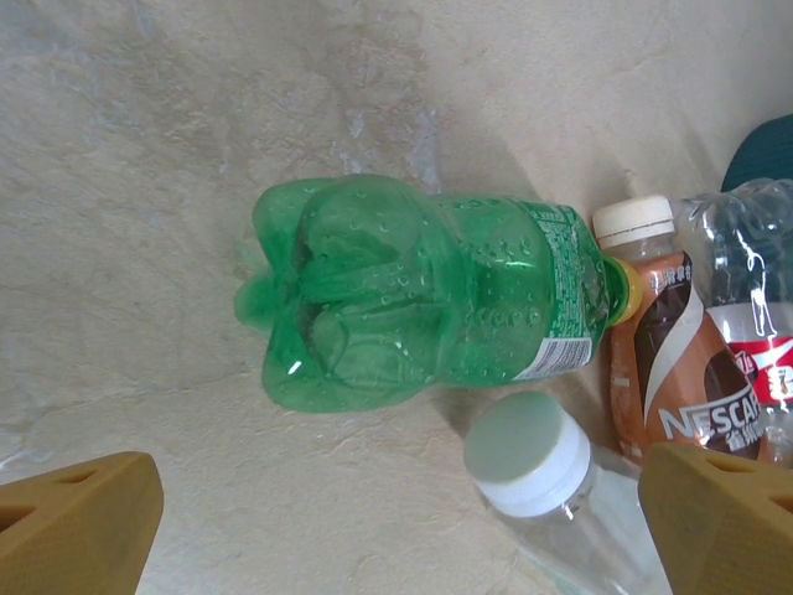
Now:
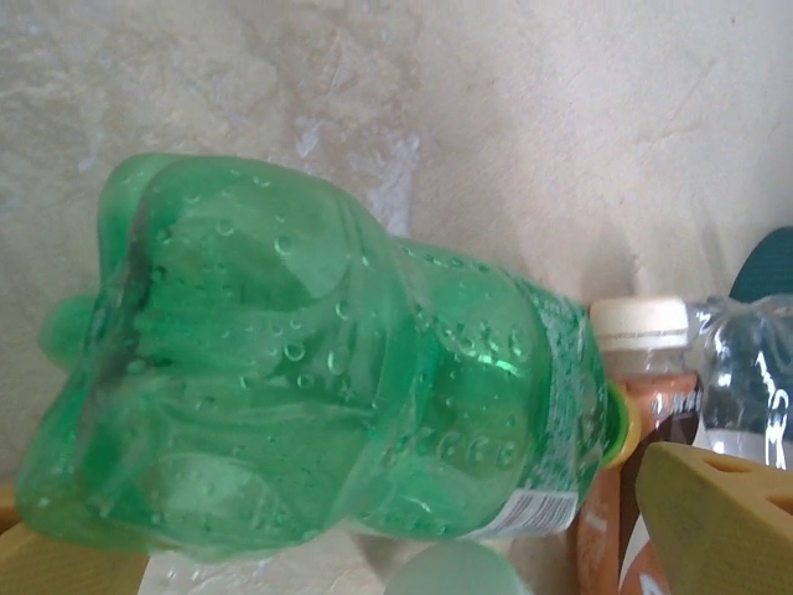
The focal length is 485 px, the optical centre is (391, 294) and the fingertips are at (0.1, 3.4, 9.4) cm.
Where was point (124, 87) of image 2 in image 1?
[235, 112]
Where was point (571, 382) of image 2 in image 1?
[570, 264]
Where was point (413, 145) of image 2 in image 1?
[431, 113]
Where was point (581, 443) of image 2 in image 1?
[589, 304]
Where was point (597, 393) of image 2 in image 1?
[596, 268]
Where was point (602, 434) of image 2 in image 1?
[606, 296]
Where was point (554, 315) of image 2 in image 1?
[550, 221]
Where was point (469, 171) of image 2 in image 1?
[477, 125]
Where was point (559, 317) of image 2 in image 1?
[554, 222]
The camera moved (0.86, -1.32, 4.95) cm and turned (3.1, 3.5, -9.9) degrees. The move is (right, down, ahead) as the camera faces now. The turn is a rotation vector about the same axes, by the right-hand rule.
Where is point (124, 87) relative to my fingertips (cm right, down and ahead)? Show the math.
In image 1: (235, 112)
Lens distortion: small
Corrected for the turn = (235, 112) rotated by (-3.1, -3.5, 9.9) degrees = (237, 112)
Parallax in x = 237 - 124 = 113 px
Pixels from centre = 237 - 391 = -154 px
Depth = (focal length * move right - pixels from centre * move ahead) / parallax = (485 * 0.86 - (-154) * 4.95) / 113 = (417.1 - (-762.3)) / 113 = 1179.4 / 113 = 10.4 cm
Right of the camera = (x - centre x) * depth / focal length = (124 - 391) * 10.4 / 485 = -5.7 cm
Down from the camera = (y - centre y) * depth / focal length = (87 - 294) * 10.4 / 485 = -4.4 cm
Offset = (right, down, depth) - fingertips = (-5.7, -4.4, 10.4) - (0.1, 3.4, 9.4) = (-5.8, -7.8, 1.0) cm
Between the fingers? no
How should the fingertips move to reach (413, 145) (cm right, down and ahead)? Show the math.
In image 1: (431, 113)
Lens distortion: small
Corrected for the turn = (431, 113) rotated by (-3.1, -3.5, 9.9) degrees = (429, 150)
Parallax in x = 429 - 413 = 16 px
Pixels from centre = 429 - 391 = 38 px
Depth = (focal length * move right - pixels from centre * move ahead) / parallax = (485 * 0.86 - 38 * 4.95) / 16 = (417.1 - 188.1) / 16 = 229 / 16 = 14.3 cm
Right of the camera = (x - centre x) * depth / focal length = (413 - 391) * 14.3 / 485 = 0.6 cm
Down from the camera = (y - centre y) * depth / focal length = (145 - 294) * 14.3 / 485 = -4.4 cm
Offset = (right, down, depth) - fingertips = (0.6, -4.4, 14.3) - (0.1, 3.4, 9.4) = (0.5, -7.8, 4.9) cm
Between the fingers? no
